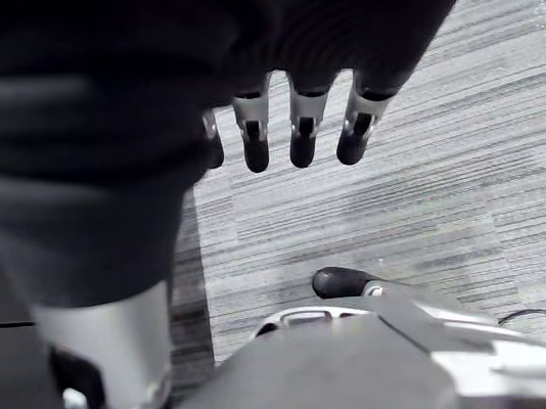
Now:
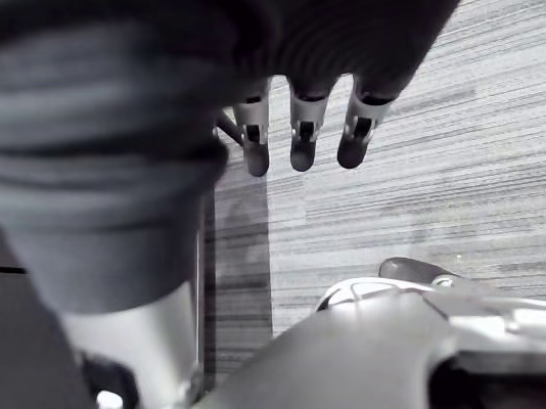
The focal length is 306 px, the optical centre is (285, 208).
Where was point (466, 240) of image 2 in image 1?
[385, 244]
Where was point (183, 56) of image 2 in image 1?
on the gripper
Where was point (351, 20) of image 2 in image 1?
on the gripper
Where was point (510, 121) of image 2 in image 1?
[409, 134]
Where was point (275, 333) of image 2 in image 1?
[217, 363]
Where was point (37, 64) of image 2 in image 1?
moved
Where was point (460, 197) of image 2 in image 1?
[375, 206]
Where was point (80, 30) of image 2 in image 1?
on the gripper
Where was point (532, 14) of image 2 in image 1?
hidden
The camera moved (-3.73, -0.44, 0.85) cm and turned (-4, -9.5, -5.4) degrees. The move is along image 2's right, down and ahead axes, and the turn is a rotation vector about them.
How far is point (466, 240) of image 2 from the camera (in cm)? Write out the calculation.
In image 1: (385, 244)
Lens distortion: small
Without the rotation = (385, 244) rotated by (4, 9.5, 5.4) degrees = (441, 237)
Disparity in x = 441 - 466 = -25 px
Pixels from centre = 441 - 285 = 156 px
Depth = (focal length × move right - pixels from centre × move ahead) / disparity = (306 × (-3.73) - 156 × 0.85) / (-25) = (-1141.38 - 132.6) / (-25) = -1273.98 / (-25) = 51.0 cm
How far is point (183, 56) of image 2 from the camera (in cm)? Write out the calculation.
In image 1: it moves with the camera, so can't triangulate
Depth ≈ 4.6 cm
